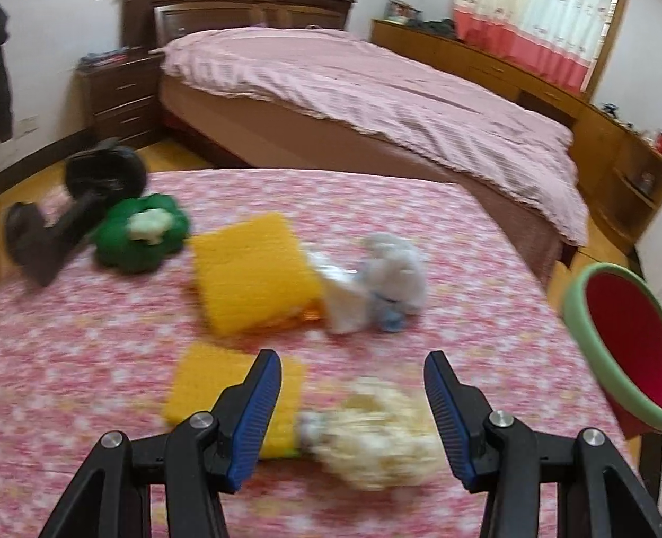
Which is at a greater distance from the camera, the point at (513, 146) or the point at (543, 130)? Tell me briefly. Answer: Probably the point at (543, 130).
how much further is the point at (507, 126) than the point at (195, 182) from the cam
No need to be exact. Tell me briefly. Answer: The point at (507, 126) sits 0.70 m further back.
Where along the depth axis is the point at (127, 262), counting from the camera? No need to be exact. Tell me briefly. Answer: Approximately 0.23 m.
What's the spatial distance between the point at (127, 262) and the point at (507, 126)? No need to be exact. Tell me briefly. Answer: Looks like 1.29 m.
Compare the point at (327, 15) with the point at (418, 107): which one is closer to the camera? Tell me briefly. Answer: The closer one is the point at (418, 107).
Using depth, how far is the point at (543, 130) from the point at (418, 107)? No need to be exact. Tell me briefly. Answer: 0.77 m or so.
